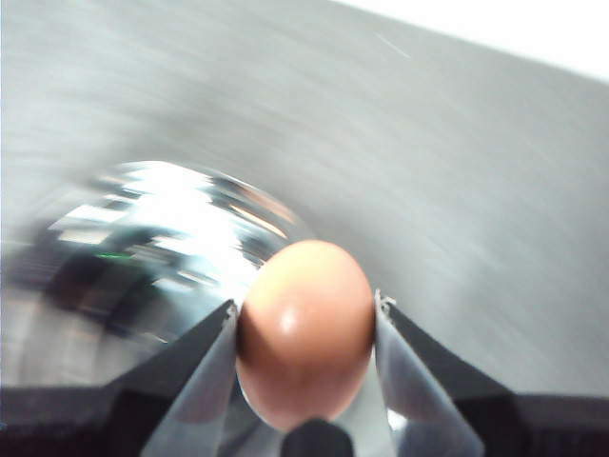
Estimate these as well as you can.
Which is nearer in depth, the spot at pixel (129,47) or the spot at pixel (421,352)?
The spot at pixel (421,352).

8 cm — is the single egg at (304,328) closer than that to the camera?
No.

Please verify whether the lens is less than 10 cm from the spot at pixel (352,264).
No.

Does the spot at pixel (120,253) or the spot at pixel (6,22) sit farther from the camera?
The spot at pixel (6,22).

